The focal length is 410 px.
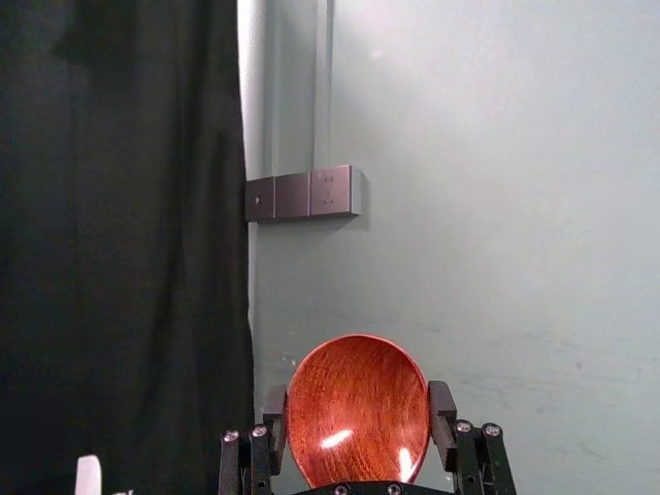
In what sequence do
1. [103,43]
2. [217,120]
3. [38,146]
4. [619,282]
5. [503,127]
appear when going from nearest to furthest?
[619,282] < [503,127] < [38,146] < [103,43] < [217,120]

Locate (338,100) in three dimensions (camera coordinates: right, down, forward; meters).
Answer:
(0.019, -0.285, 0.782)

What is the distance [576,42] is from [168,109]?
0.699m

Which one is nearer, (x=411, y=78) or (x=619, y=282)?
(x=619, y=282)

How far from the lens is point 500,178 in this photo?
613mm

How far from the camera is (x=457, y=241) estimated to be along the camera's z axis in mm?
647

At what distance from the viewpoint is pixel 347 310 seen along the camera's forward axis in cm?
75.6

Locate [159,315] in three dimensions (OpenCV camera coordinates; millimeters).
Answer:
(-331, 131, 789)

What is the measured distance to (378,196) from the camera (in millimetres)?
729

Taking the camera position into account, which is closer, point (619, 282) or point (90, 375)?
point (619, 282)

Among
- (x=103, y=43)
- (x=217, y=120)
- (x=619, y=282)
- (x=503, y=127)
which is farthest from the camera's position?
(x=217, y=120)

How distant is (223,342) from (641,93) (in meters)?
0.807

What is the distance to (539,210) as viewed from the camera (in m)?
0.582

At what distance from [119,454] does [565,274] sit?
0.823m

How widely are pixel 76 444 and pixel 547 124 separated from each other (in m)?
0.936

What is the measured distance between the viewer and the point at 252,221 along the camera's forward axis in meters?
0.863

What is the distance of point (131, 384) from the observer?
0.762 m

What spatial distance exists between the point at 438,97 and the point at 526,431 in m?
0.533

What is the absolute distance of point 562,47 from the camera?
57.2 centimetres

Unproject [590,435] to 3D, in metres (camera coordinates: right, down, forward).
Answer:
(0.349, 0.250, 0.537)

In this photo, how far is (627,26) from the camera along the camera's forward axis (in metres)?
0.532

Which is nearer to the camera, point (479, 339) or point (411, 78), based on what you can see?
point (479, 339)

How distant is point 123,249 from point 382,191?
488 millimetres
